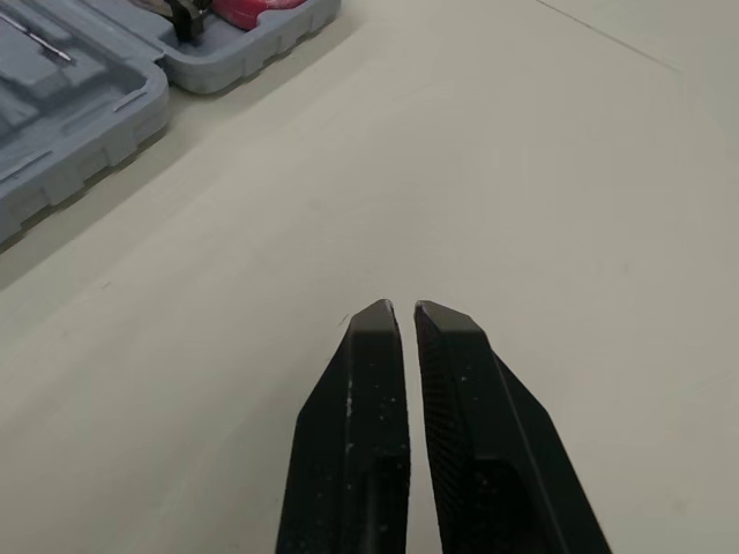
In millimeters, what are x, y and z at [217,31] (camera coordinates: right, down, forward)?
(-77, -125, 225)

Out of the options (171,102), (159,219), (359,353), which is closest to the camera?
(359,353)

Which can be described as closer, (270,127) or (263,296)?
(263,296)

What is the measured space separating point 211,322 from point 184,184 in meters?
0.062

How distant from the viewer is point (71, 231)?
0.163m

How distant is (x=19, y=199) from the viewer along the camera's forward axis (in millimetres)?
149

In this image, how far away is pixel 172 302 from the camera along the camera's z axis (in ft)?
0.515

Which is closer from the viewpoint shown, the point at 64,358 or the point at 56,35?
the point at 64,358

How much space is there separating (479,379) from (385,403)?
1.5 centimetres

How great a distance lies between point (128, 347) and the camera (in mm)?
147

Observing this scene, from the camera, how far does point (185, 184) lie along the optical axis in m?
0.181

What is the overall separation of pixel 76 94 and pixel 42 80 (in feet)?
0.039

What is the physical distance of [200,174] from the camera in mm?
184

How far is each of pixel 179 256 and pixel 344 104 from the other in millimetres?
110

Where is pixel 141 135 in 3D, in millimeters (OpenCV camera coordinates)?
(-93, -58, 180)

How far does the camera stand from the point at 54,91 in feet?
0.583

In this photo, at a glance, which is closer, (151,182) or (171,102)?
(151,182)

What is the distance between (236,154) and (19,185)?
7.7 cm

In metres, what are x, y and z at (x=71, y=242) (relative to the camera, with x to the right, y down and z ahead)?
(-0.108, -0.014, 0.161)

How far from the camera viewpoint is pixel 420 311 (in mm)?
95

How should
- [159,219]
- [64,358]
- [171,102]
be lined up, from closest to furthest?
[64,358]
[159,219]
[171,102]

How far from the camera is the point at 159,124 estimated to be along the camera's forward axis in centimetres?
18.5

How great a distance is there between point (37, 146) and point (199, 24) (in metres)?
0.093
